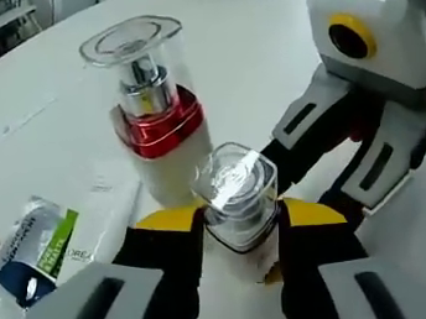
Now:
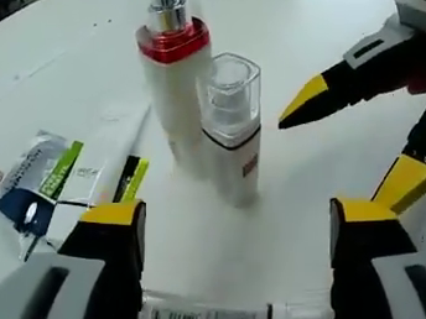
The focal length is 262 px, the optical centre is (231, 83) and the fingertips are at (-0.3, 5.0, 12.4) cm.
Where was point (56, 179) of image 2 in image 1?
[53, 254]
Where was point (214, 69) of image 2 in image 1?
[214, 168]
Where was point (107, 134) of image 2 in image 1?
[100, 204]
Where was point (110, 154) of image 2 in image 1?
[105, 228]
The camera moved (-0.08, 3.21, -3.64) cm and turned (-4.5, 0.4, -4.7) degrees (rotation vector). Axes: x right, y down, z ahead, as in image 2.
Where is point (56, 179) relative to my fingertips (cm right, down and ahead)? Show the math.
In image 1: (53, 254)
Lens distortion: too large to triangulate
Estimated depth: about 20.3 cm
Right of the camera: about -17.3 cm
Down from the camera: about 9.5 cm
From the fingertips = (right, down, depth) - fingertips = (-17.3, 9.5, 20.3) - (-0.3, 5.0, 12.4) = (-17.0, 4.5, 7.9) cm
Between the fingers? no
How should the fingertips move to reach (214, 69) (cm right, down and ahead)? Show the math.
In image 1: (214, 168)
Lens distortion: small
Corrected for the turn = (214, 168) rotated by (4.5, -0.4, 4.7) degrees = (207, 144)
Parallax in y = 144 - 69 = 75 px
Pixels from centre = 144 - 83 = 61 px
Depth = (focal length * move down - pixels from centre * move ahead) / parallax = (262 * 3.21 - 61 * (-3.64)) / 75 = (841.02 - (-222.04)) / 75 = 1063.06 / 75 = 14.2 cm
Right of the camera = (x - centre x) * depth / focal length = (214 - 231) * 14.2 / 262 = -0.9 cm
Down from the camera = (y - centre y) * depth / focal length = (69 - 83) * 14.2 / 262 = -0.8 cm
From the fingertips = (right, down, depth) - fingertips = (-0.9, -0.8, 14.2) - (-0.3, 5.0, 12.4) = (-0.6, -5.8, 1.8) cm
Between the fingers? no
